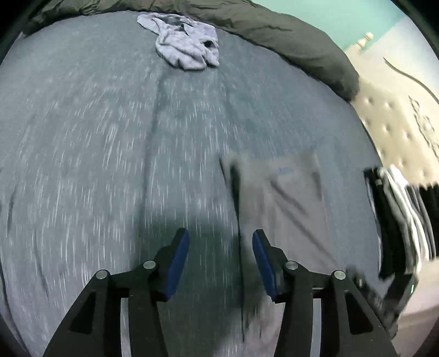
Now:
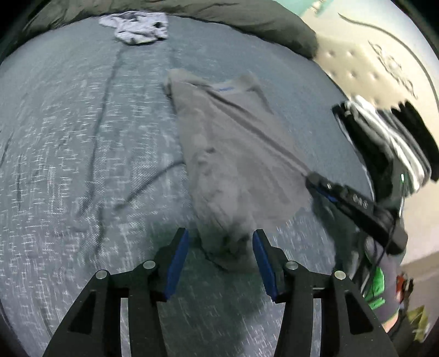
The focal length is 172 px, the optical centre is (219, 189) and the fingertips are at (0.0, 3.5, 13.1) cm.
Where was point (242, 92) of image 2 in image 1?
[301, 177]
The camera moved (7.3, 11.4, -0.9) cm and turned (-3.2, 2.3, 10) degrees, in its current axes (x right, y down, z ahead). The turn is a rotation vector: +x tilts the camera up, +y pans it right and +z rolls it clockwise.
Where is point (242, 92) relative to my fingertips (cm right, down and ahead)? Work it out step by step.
In image 1: (301, 177)
Lens distortion: too large to triangulate
Depth ≈ 27.7 cm
Right of the camera ≈ 4.3 cm
Down from the camera ≈ -18.0 cm
Offset = (right, down, depth) − fingertips = (4.3, -18.0, 27.7) − (0.0, 3.5, 13.1) = (4.3, -21.5, 14.6) cm
Between the fingers? no
